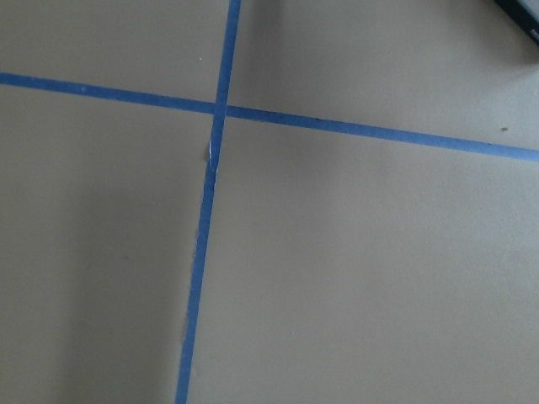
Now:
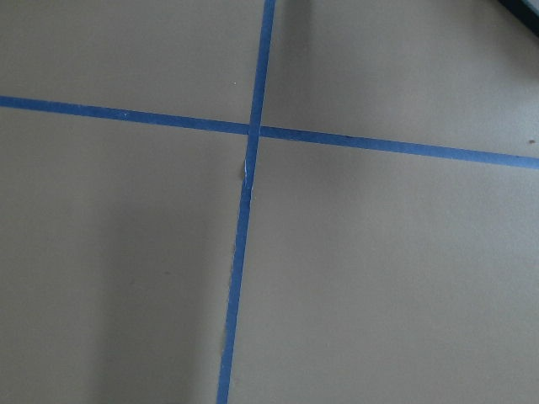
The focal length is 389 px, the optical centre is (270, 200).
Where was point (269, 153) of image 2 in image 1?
[235, 134]
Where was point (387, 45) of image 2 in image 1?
[361, 25]
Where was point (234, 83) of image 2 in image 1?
[200, 59]
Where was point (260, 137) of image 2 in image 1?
[226, 117]
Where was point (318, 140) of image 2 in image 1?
[287, 122]
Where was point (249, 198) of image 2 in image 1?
[214, 180]
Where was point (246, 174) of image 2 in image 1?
[211, 156]
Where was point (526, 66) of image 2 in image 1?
[502, 51]
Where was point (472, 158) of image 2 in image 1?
[444, 145]
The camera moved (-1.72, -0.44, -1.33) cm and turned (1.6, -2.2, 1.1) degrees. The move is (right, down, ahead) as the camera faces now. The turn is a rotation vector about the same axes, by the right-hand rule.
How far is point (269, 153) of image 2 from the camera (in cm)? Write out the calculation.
In image 1: (235, 134)
Lens distortion: small
With the camera's turn undone = (235, 134) rotated by (-1.6, 2.2, -1.1) degrees = (249, 146)
Parallax in x = 249 - 269 = -20 px
Pixels from centre = 249 - 270 = -21 px
Depth = (focal length × move right - pixels from centre × move ahead) / parallax = (389 × (-1.72) - (-21) × (-1.33)) / (-20) = (-669.08 - 27.93) / (-20) = -697.01 / (-20) = 34.9 cm
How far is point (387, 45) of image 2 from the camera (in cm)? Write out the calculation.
In image 1: (361, 25)
Lens distortion: small
With the camera's turn undone = (361, 25) rotated by (-1.6, 2.2, -1.1) degrees = (372, 34)
Parallax in x = 372 - 387 = -15 px
Pixels from centre = 372 - 270 = 102 px
Depth = (focal length × move right - pixels from centre × move ahead) / parallax = (389 × (-1.72) - 102 × (-1.33)) / (-15) = (-669.08 - (-135.66)) / (-15) = -533.42 / (-15) = 35.6 cm
